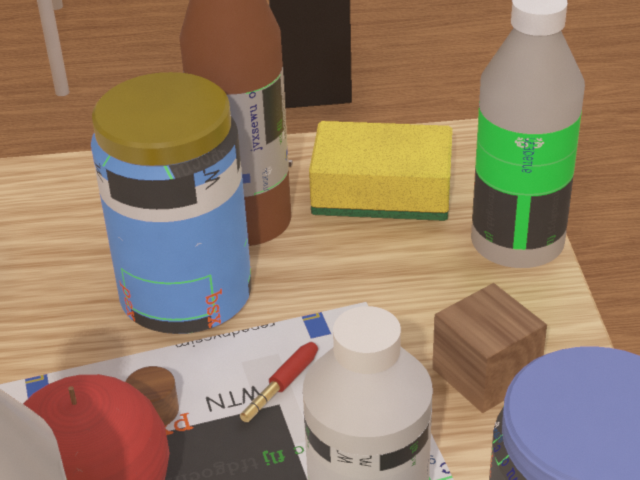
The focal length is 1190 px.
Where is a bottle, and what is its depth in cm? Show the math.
Pixel: (527, 140)
Opposite edges: (477, 129), (578, 136)
Size in pixels = √((578 − 477)² + (136 − 129)²) = 101 px
Actual size ≈ 5.9 cm
Depth = focal length × actual size ÷ size in pixels = 1190 × 5.9 ÷ 101 = 69.5 cm
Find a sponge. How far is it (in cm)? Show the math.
Pixel: (381, 170)
Opposite edges: (309, 167), (450, 173)
Size in pixels = √((450 − 309)² + (173 − 167)²) = 141 px
Actual size ≈ 9.1 cm
Depth = focal length × actual size ÷ size in pixels = 1190 × 9.1 ÷ 141 = 76.8 cm
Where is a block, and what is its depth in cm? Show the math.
Pixel: (485, 344)
Opposite edges: (447, 381), (517, 301)
Size in pixels = √((517 − 447)² + (381 − 301)²) = 106 px
Actual size ≈ 6.0 cm
Depth = focal length × actual size ÷ size in pixels = 1190 × 6.0 ÷ 106 = 67.4 cm
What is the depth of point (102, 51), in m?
2.585
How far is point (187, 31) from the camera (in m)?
0.692
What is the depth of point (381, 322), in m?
0.532
